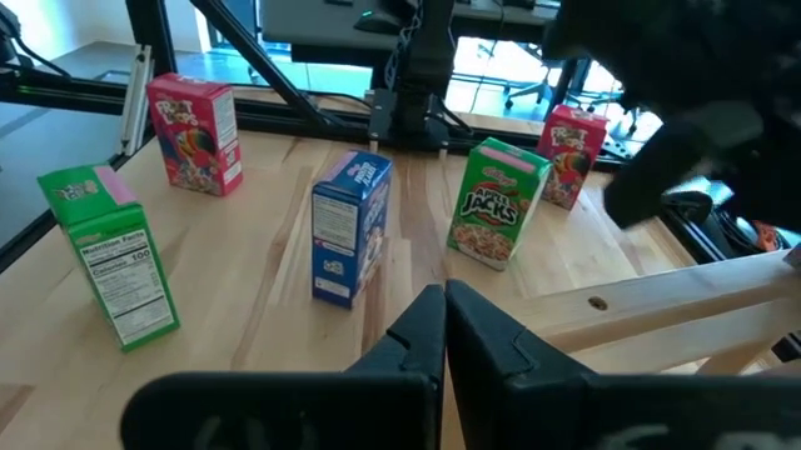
The mouse stays where it is. Does the red box located at (193, 114) need to be moved left or right to reach it?
right
Tell me the move, in the camera's own directions (left/right, up/down, forward/back), that brings the red box located at (193, 114) to where the green cereal box located at (507, 173) is.
12.5 inches to the right, 2.6 inches down and 1.4 inches back
For moving the mouse to the green cereal box located at (507, 173), state the direction in the image: up or down.
down
would the green cereal box located at (507, 173) travel farther from the camera or closer to it on its way to the mouse?
farther
